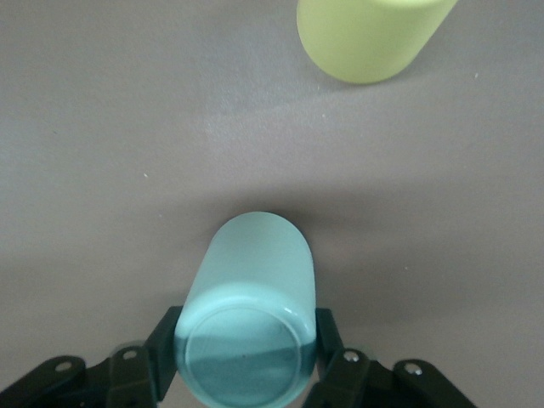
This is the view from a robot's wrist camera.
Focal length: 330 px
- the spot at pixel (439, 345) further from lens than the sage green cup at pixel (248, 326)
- Yes.
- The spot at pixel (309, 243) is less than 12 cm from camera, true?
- No.
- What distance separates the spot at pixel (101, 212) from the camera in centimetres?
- 20.9 cm.
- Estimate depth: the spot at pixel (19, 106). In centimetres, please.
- 20.1 cm.
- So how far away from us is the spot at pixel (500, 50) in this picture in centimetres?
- 18.3 cm.
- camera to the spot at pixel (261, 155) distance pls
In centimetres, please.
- 19.8 cm.
